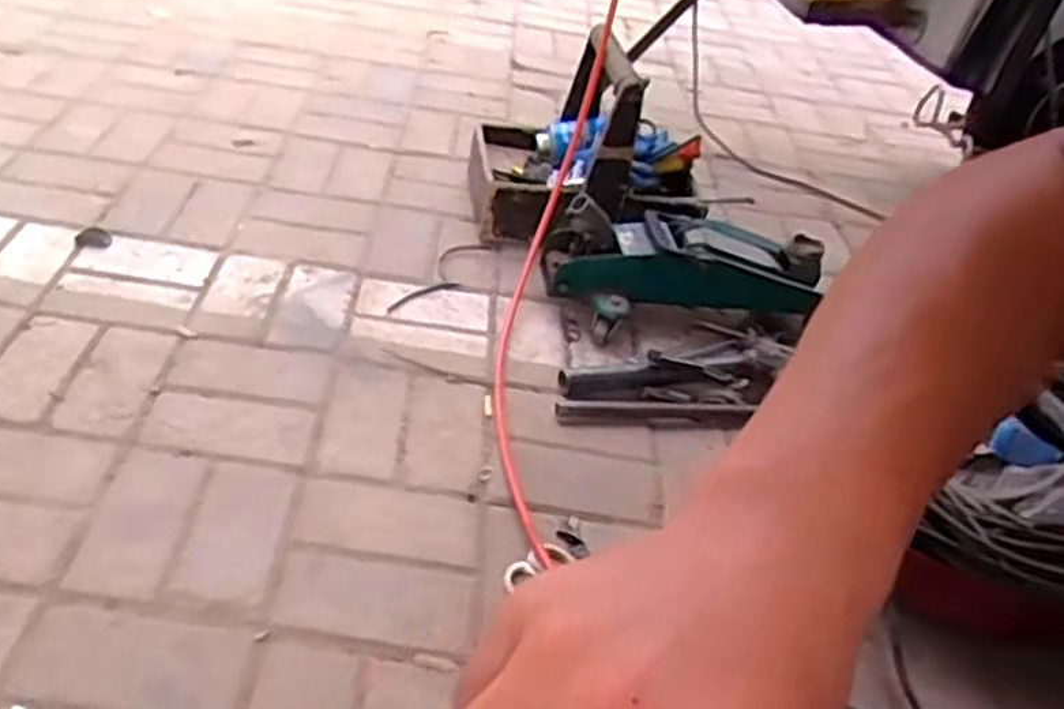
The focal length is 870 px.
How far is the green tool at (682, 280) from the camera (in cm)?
115.6
